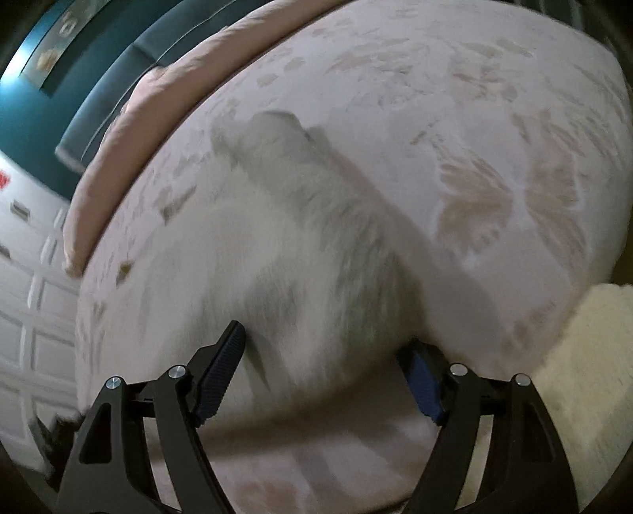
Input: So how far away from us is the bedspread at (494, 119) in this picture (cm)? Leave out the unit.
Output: 12
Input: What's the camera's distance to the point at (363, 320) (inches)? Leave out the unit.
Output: 4
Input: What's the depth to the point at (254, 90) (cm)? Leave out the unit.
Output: 36
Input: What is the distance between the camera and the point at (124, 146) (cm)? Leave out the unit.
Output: 53
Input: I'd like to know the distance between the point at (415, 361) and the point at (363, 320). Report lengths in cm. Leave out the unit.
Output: 3
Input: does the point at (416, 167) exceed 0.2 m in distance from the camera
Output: No
